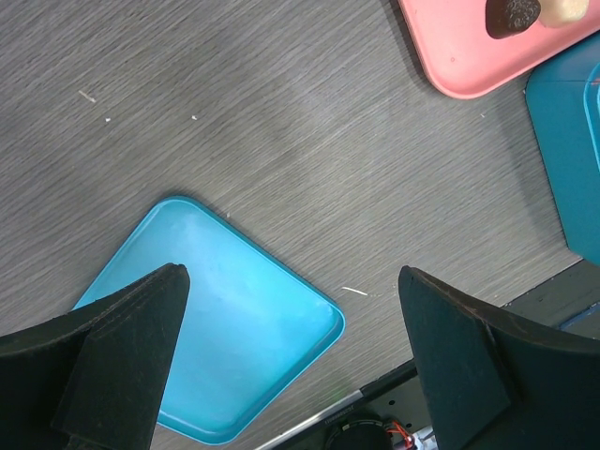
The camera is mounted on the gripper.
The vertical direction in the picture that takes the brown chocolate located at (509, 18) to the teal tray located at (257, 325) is down.
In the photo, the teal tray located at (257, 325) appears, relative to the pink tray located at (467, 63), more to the left.
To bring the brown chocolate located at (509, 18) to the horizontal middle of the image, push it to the left.
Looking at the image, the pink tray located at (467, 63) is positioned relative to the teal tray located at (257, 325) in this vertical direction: up.
